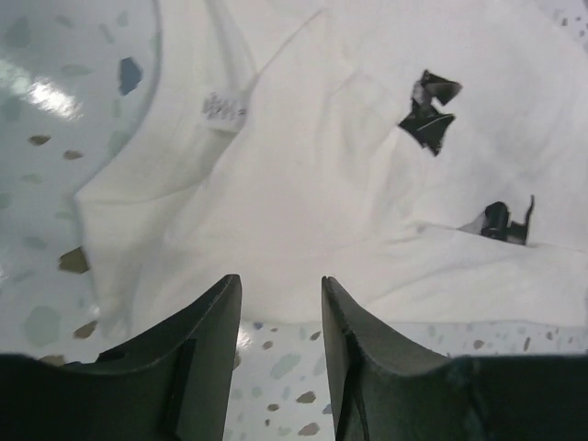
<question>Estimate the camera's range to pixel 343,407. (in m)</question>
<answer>0.080 m</answer>
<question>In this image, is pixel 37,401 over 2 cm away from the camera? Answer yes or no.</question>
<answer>Yes</answer>
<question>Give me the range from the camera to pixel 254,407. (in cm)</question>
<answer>27.4 cm</answer>
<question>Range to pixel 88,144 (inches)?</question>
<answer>7.9 in</answer>
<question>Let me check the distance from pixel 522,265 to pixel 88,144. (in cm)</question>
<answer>48.3 cm</answer>
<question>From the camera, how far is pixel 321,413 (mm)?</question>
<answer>308 mm</answer>
